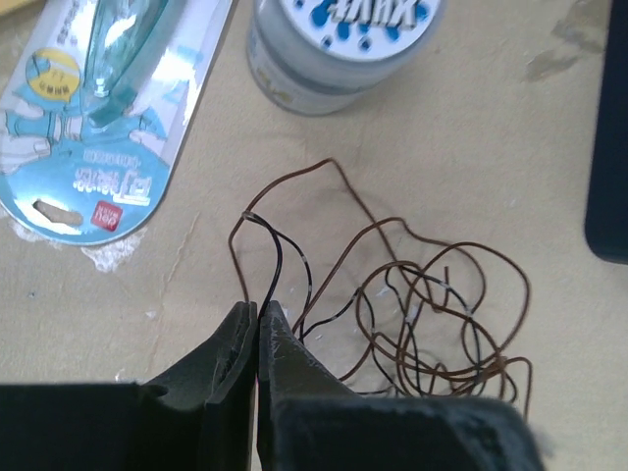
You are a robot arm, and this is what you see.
Input: What is the distance between the camera and point (290,22), in centimetres? Number only.
Output: 13.7
Input: What is the distance between the camera and point (493,320), in centimetres? Number only.
Output: 24.2
Input: What is the distance between the camera and point (594,389), in centimetres? Number only.
Output: 26.0
Input: What is the distance between the camera and point (138,137), in centimetres? Number only.
Output: 19.0
Input: What is the distance between the camera and point (317,163), in centimetres? Number only.
Output: 21.3
Input: What is the distance between the camera and point (137,90), in centimetres? Number only.
Output: 18.7
Input: Roughly how far is point (128,69) from point (594,389) in the actual scene, in centimetres? Number only.
Output: 30.8
